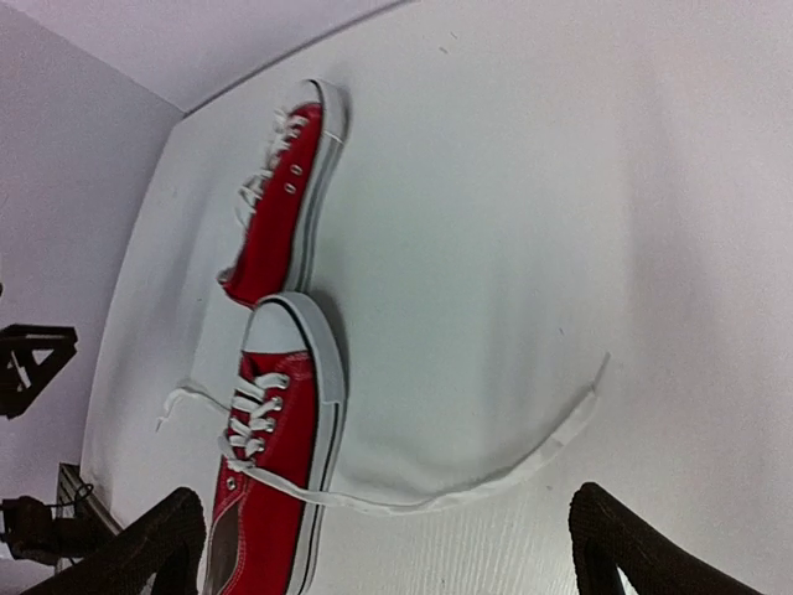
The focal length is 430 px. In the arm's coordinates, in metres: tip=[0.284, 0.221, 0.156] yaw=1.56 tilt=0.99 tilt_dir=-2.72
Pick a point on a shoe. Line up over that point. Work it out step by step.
Shoe: at (281, 197)
Going straight down, the gripper lands at: (544, 479)
Offset right in the image ≈ -0.173 m
Offset up in the image ≈ 0.226 m
Image right, in the arm's axes = (cos(yaw), sin(yaw)) = (cos(1.56), sin(1.56)) = (0.011, 1.000)
Image up, in the arm's axes = (-sin(yaw), cos(yaw)) = (-1.000, 0.011)
Move = offset right × image right + offset up × image up = -0.173 × (0.011, 1.000) + 0.226 × (-1.000, 0.011) = (-0.228, -0.171) m
Target = tip + move = (0.284, 0.221) + (-0.228, -0.171) = (0.056, 0.050) m
Distance to move = √((-0.228)² + (-0.171)²) = 0.285 m
Already lined up (within 0.02 m)? 0.285 ≥ 0.02, so no
